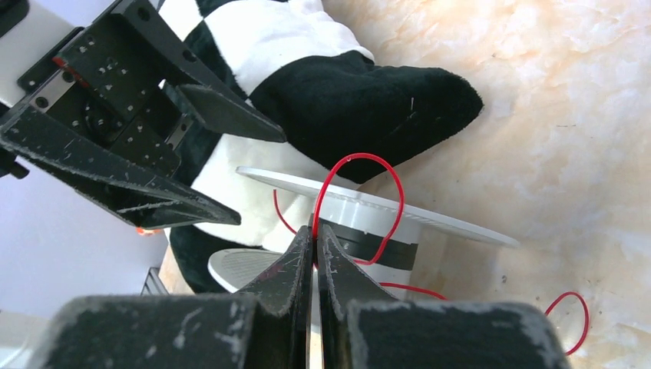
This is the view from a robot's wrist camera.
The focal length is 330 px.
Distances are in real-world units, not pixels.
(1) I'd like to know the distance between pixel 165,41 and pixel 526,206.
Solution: 28.8 cm
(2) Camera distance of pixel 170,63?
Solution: 21.0 cm
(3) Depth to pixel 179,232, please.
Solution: 38.1 cm
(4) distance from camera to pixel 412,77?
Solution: 26.5 cm
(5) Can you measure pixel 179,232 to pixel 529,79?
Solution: 38.7 cm
